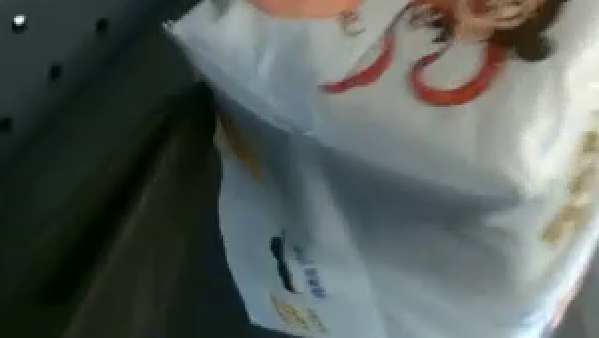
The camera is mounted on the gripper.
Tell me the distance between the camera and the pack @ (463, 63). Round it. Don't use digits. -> Ten centimetres.
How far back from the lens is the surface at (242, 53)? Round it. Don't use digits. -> Eleven centimetres.
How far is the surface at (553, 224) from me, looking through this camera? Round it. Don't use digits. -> Nine centimetres.
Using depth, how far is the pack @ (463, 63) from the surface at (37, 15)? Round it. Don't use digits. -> Eighteen centimetres.
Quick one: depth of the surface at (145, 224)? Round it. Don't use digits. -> Ten centimetres.
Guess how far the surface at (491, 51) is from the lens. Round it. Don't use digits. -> Ten centimetres.
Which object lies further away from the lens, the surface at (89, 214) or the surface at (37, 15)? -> The surface at (37, 15).
